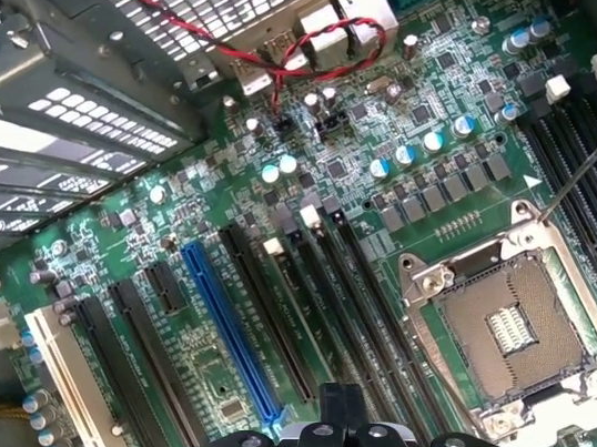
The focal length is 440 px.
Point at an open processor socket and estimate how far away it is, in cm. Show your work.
Location: (517, 332)
Opposite edges: (469, 249), (564, 430)
Size in the image = sqrt((564 - 469)^2 + (430 - 249)^2) = 204 px
True size: about 8.7 cm
Depth = focal length * true size / size in the image = 440 * 8.7 / 204 = 18.8 cm
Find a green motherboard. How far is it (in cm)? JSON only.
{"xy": [417, 149], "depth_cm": 20.2}
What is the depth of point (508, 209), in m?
0.198
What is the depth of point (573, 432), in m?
0.197
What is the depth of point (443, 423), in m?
0.200
